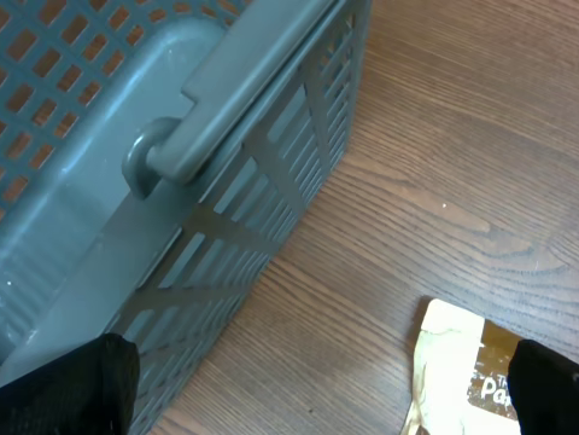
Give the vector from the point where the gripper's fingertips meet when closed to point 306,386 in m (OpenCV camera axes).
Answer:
(0.009, 0.113, 0.245)

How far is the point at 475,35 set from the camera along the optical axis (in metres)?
0.37

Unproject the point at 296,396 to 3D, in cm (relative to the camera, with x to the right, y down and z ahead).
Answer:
(0.6, 15.6, 34.0)

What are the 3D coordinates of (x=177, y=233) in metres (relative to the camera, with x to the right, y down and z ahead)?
(-0.033, 0.005, 0.120)

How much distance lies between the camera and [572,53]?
349 mm

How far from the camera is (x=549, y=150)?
1.104ft

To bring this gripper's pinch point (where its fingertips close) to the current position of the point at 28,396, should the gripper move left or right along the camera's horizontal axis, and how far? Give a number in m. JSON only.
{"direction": "left", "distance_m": 0.049}

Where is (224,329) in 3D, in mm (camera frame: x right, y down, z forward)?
(-58, 101, 361)

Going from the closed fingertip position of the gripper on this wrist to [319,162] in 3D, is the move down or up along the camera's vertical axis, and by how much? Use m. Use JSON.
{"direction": "up", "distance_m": 0.073}

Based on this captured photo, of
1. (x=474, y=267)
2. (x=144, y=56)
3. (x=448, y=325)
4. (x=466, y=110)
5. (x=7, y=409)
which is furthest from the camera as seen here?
(x=144, y=56)

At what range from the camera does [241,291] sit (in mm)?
309

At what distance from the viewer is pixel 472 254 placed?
333 mm

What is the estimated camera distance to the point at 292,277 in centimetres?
36.0

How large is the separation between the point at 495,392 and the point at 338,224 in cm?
18.5

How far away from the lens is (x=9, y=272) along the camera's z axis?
0.39m

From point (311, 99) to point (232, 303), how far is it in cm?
17.9

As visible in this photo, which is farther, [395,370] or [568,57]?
[568,57]

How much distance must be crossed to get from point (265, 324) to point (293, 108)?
23.9 cm

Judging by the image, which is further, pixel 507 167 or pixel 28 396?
pixel 507 167

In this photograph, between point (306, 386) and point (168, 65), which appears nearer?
point (306, 386)

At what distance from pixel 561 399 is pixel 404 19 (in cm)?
40.1

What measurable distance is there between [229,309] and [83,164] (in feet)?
0.73

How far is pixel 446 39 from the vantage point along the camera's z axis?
377 mm

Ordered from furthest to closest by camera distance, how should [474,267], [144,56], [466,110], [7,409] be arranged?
[144,56]
[466,110]
[474,267]
[7,409]

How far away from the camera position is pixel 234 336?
361 millimetres

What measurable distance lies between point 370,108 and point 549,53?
0.18m

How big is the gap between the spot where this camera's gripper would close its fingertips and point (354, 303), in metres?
0.26
